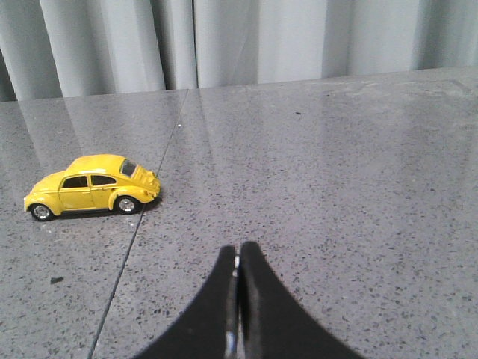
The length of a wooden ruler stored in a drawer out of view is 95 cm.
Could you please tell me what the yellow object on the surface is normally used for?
Playing with or displaying.

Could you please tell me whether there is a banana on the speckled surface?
No, there is no banana on the surface.

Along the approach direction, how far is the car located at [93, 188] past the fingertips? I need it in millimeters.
171

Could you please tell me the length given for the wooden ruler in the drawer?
The wooden ruler's given length is 95 cm.

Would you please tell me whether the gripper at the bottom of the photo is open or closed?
The gripper appears to be closed.

